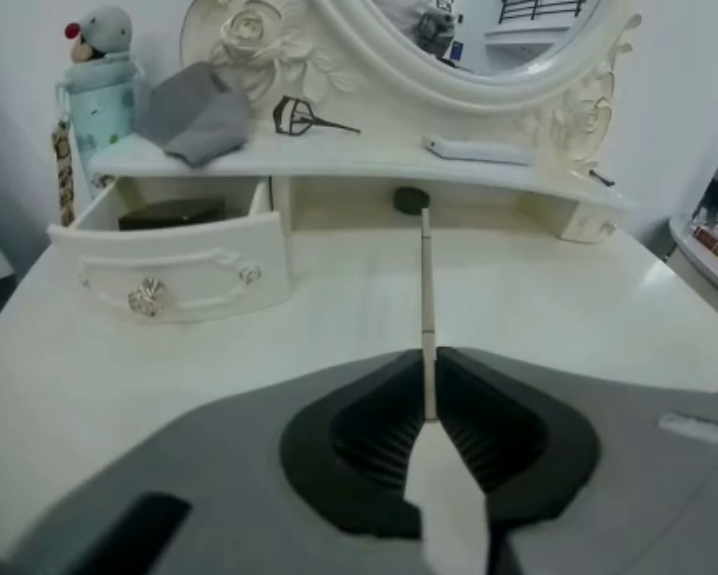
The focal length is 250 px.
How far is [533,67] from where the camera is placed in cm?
21.7

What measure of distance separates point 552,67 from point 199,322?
514 mm

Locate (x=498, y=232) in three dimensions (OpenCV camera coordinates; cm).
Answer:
(19.5, -7.2, 31.1)

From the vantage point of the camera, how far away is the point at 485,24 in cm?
296.2

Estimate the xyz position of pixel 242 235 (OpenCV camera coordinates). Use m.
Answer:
(-0.072, -0.029, 0.152)

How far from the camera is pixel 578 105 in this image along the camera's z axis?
231 mm

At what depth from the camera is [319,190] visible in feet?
1.028

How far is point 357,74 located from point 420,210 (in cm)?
18.9

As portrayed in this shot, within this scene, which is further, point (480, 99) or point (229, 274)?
point (480, 99)

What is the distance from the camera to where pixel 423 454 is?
0.464ft

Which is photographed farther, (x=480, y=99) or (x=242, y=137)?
(x=480, y=99)

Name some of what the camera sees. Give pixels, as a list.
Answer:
- open drawer (182, 265)
- thin white stick (427, 300)

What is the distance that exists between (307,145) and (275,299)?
0.137m

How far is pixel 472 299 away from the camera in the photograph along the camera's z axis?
0.738ft

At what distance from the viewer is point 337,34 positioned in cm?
18.6

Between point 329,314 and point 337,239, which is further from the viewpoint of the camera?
point 337,239

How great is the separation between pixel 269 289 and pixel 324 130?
7.09 inches

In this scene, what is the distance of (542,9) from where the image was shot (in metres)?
1.945
